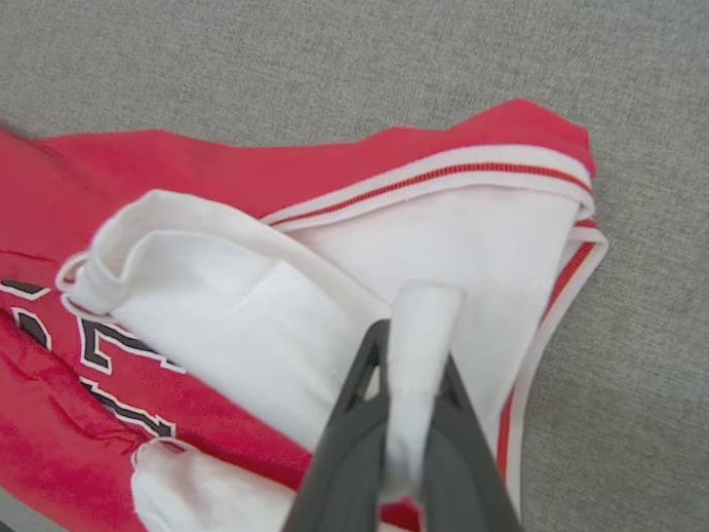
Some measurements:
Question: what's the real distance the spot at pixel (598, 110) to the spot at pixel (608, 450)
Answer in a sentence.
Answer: It comes to 0.107 m.

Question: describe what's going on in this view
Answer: A crumpled red and white garment, which looks like a sports jersey, lies on a grey fabric-like surface. Parts of it are folded over, partly hiding some black print with white outlines. A dark gripper reaches in from the bottom with a bit of white fabric at its fingers.

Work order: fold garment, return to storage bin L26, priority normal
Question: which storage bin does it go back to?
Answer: It goes back to storage bin L26.

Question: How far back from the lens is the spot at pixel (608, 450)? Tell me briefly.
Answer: Estimated at 0.145 m.

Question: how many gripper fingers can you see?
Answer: Two gripper fingers are visible.

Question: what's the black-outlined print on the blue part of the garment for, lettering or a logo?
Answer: That part of the garment is red, not blue, and the print looks like partly hidden letters or numbers.

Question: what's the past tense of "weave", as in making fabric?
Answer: Wove

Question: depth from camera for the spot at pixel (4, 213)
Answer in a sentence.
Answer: I'd say 0.222 m.

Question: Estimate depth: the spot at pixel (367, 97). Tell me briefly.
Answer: About 0.187 m.

